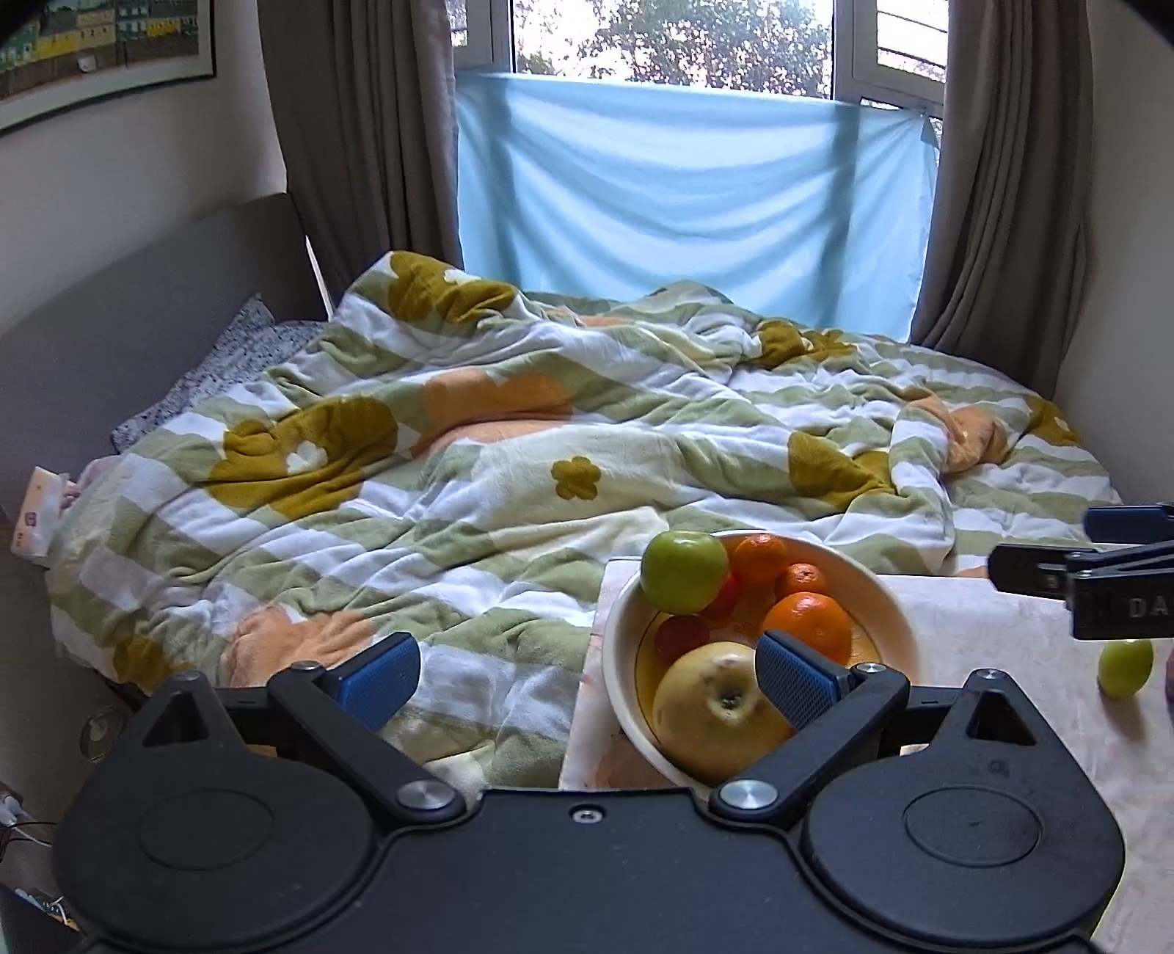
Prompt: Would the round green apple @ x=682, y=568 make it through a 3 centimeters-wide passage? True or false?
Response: False.

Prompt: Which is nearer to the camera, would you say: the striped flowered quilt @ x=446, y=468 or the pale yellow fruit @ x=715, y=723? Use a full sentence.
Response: Between the striped flowered quilt @ x=446, y=468 and the pale yellow fruit @ x=715, y=723, the one more in the foreground is the pale yellow fruit.

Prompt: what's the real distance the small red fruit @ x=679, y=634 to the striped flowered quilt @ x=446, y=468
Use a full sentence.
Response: The segment joining the small red fruit @ x=679, y=634 and the striped flowered quilt @ x=446, y=468 has a length of 50.8 centimeters.

